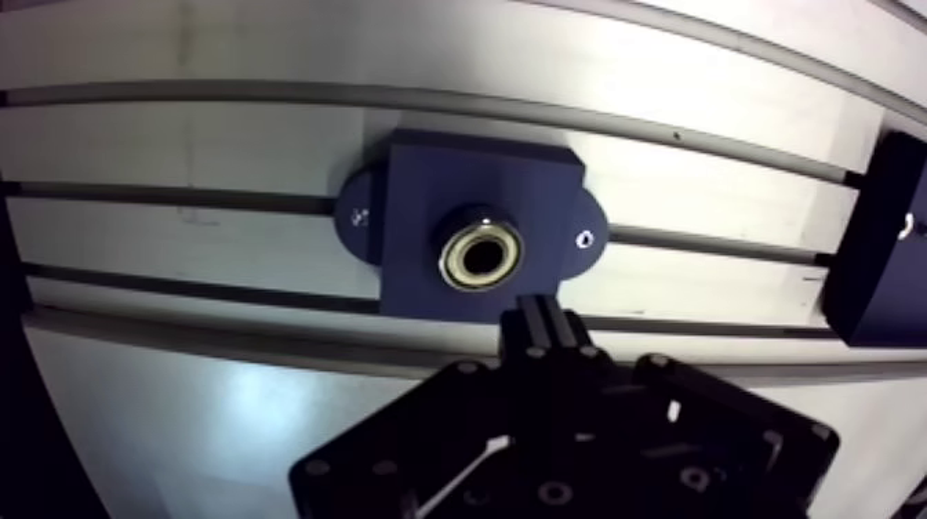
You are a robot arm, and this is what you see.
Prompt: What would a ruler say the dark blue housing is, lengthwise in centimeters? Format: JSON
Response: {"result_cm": 11.9}

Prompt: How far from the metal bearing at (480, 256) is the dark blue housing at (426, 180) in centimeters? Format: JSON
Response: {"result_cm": 3.6}

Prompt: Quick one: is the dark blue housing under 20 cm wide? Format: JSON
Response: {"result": true}

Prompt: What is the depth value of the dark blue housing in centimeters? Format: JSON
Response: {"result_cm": 19.7}

